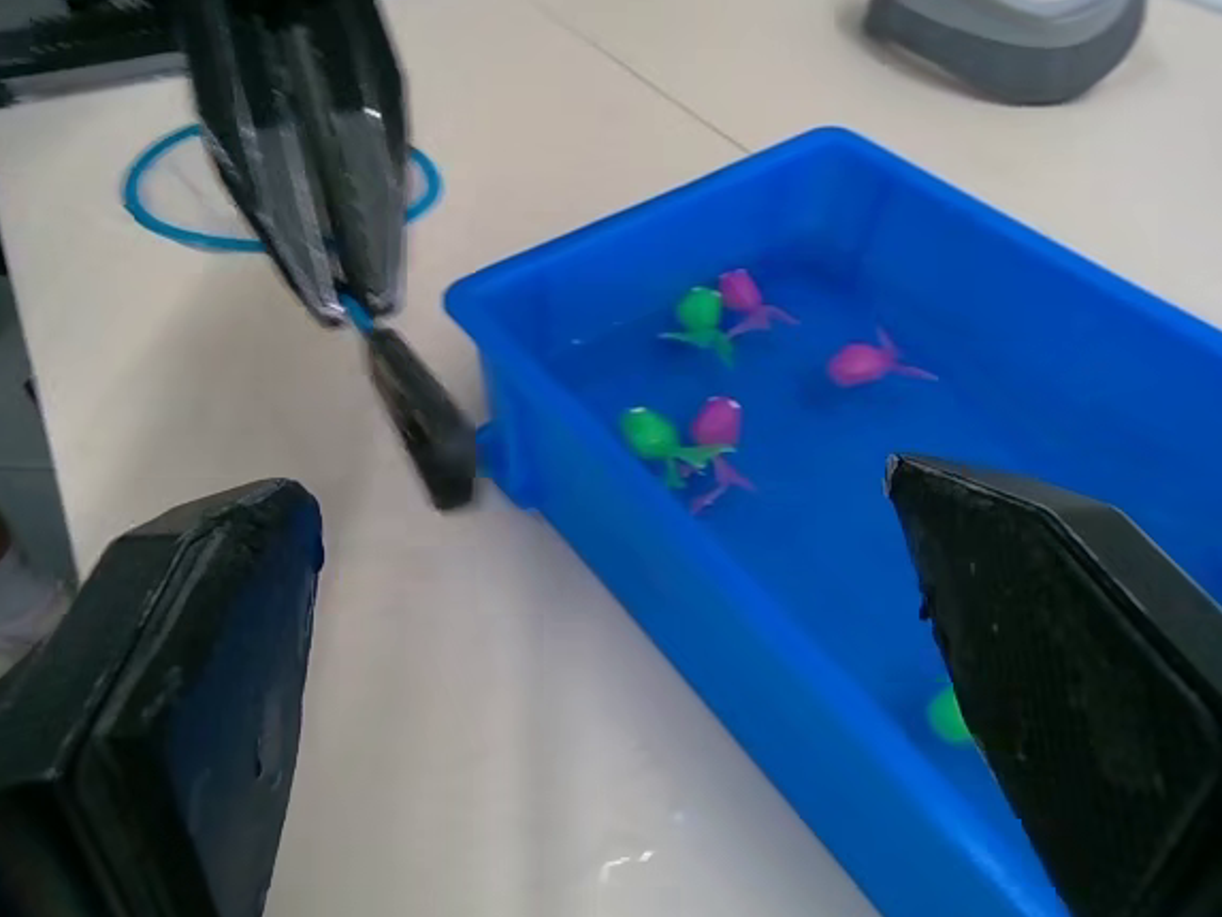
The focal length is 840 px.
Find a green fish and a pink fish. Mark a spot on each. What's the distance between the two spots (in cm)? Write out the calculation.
Green fish: pixel (651, 433), depth ≈ 29.7 cm
Pink fish: pixel (864, 363), depth ≈ 32.5 cm
Offset in the image plane ≈ 9.1 cm
Depth offset = 32.5 − 29.7 = 2.8 cm
Distance = √(offset in the image plane² + depth offset²) = √(9.1² + 2.8²) = 9.5 cm
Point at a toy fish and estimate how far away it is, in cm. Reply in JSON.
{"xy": [717, 427], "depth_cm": 29.7}
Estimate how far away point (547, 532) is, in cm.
30.3
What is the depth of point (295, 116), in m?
0.127
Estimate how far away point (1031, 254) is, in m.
0.293
